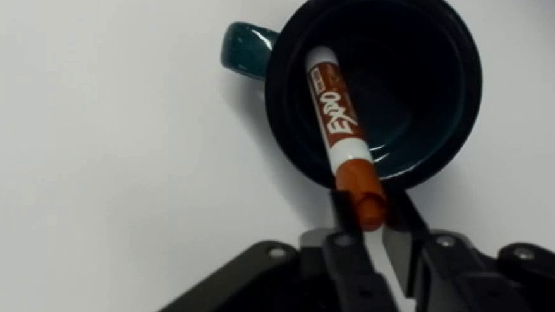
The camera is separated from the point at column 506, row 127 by 31 cm.
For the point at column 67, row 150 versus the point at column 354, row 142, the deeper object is the point at column 67, row 150.
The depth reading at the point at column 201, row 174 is 32 cm.
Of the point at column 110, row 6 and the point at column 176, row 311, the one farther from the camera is the point at column 110, row 6.
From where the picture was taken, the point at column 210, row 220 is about 32 cm away.
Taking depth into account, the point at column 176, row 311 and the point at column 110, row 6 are 27 cm apart.
